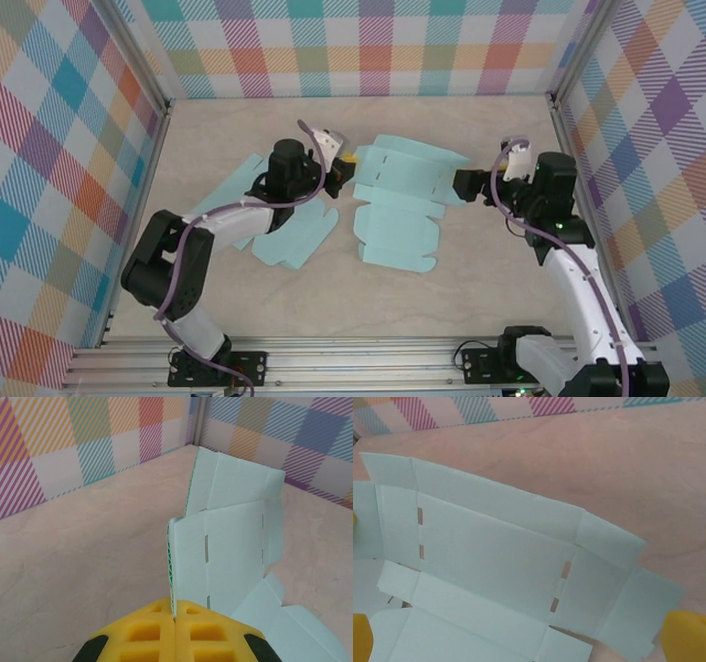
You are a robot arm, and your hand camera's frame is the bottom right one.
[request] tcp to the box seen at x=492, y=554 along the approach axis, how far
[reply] around 15.4 cm
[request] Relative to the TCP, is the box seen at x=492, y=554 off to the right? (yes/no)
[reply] no
